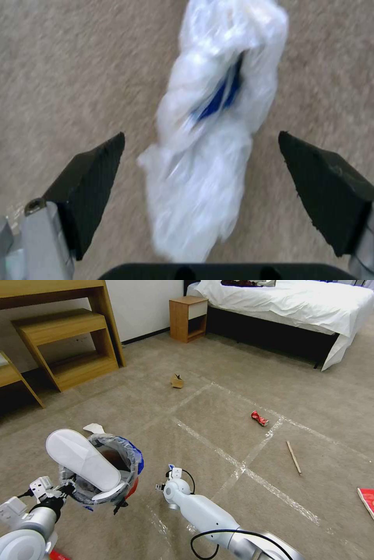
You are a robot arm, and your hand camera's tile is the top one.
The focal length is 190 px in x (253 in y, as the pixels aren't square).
> Guess how far the white-and-blue tissue wad seen at [210, 132] is from the lens. Give it in cm. Return JSON.
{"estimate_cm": 11.2}
> Estimate the distance between the camera and point [133, 176]. Give it in cm. Return JSON.
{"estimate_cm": 15.3}
> Depth check: is point [340, 197] in front of point [258, 214] from the camera's point of view? Return JSON.
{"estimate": true}
> Point [113, 107] closer than point [251, 216]? Return JSON.
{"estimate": false}
> Give me the direct distance from point [251, 216] to the white-and-blue tissue wad seen at [210, 132]. Give it in cm. Return JSON.
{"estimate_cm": 5.8}
> Is distance camera to point [36, 37] smaller than 40cm? Return JSON.
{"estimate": true}
> At what distance from the camera does point [73, 150] appear (cm)? Return JSON.
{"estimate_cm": 16.6}
> What is the direct line distance between point [133, 176] and point [36, 37] (cm)? Return JSON.
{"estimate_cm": 14.2}
